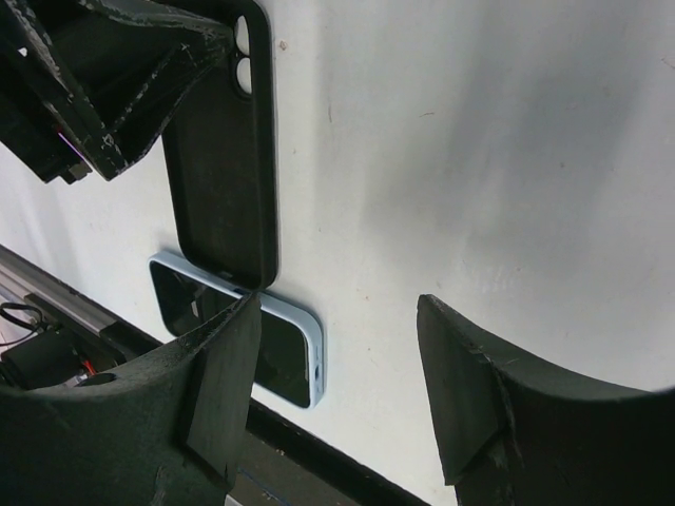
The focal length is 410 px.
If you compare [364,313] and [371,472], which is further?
[371,472]

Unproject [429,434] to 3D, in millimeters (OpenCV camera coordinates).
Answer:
(49, 99, 228)

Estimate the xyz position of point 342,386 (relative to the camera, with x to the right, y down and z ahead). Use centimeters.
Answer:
(0.0, 8.0, 25.4)

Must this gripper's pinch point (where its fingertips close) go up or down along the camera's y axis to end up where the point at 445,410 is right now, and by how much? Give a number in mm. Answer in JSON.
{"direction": "down", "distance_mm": 24}

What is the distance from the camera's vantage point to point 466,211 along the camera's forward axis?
0.166m

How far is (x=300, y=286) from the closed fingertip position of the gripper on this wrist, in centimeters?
9.2

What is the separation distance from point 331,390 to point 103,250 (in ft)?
0.805

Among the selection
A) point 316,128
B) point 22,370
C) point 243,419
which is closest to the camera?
point 243,419

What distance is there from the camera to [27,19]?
109 millimetres

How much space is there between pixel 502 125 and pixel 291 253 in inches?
5.08

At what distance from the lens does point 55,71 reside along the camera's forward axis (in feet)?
0.391

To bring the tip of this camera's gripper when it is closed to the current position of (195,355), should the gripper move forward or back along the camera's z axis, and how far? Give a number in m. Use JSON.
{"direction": "back", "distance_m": 0.060}

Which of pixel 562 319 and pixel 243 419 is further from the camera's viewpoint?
pixel 562 319

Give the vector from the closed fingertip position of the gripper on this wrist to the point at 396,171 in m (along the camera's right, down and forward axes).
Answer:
(0.024, -0.053, 0.027)

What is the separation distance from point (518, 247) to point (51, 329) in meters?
0.518

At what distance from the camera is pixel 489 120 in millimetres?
148

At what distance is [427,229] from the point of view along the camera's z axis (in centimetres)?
17.9

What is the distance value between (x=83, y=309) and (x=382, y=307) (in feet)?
1.247

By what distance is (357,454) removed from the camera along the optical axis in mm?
274

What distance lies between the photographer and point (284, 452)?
1.064 ft

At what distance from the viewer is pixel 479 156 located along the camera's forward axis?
0.508ft

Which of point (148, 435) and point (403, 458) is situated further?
point (403, 458)

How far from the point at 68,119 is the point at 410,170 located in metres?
0.124

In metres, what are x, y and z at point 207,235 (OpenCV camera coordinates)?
(-0.085, -0.013, 0.261)

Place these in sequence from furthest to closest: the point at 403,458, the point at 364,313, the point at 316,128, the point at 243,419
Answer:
the point at 403,458 → the point at 364,313 → the point at 316,128 → the point at 243,419

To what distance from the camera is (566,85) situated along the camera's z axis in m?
0.131
